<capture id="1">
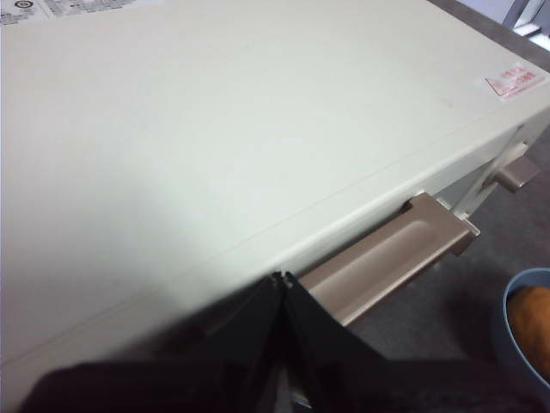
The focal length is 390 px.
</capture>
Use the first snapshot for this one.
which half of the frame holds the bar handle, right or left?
Right.
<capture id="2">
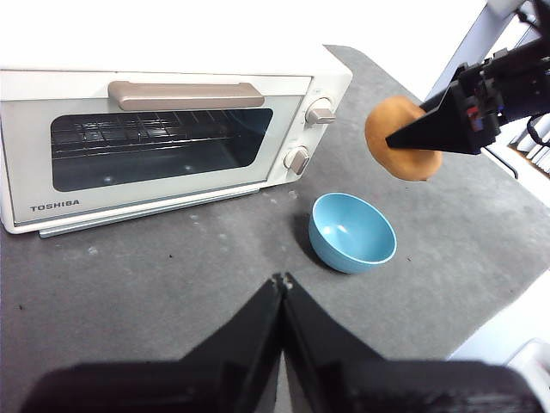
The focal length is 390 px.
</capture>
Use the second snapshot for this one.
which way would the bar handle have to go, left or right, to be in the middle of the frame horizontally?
Right.
